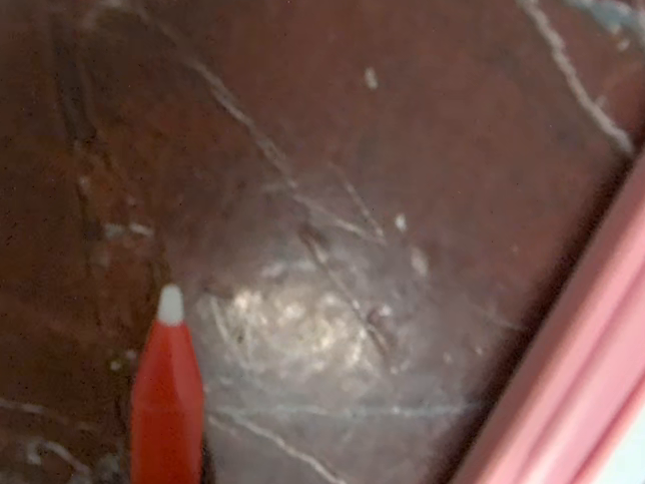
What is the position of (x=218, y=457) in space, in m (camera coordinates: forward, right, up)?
(0.096, -0.015, -0.027)

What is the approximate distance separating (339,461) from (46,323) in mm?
46

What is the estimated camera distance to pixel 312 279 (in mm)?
86

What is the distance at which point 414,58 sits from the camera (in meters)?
0.08

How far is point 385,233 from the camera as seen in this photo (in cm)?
8.6

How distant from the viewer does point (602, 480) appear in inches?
4.35

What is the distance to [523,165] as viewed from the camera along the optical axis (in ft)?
0.29

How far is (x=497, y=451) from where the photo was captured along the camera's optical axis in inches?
4.06

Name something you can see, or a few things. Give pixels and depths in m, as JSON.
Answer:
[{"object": "pink writing tablet", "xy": [594, 375], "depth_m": 0.100}, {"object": "red stylus", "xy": [163, 437], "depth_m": 0.087}]

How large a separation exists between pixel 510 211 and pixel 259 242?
3.1 centimetres

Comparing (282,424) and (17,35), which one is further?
(282,424)

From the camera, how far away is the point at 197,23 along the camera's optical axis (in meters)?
0.07

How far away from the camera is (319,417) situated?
9.8 centimetres

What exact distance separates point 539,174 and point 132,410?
5.7cm

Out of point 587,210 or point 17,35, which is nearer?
point 17,35

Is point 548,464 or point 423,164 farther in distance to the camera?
point 548,464

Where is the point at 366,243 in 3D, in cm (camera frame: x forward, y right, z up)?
(8.6, 0.4, 0.0)
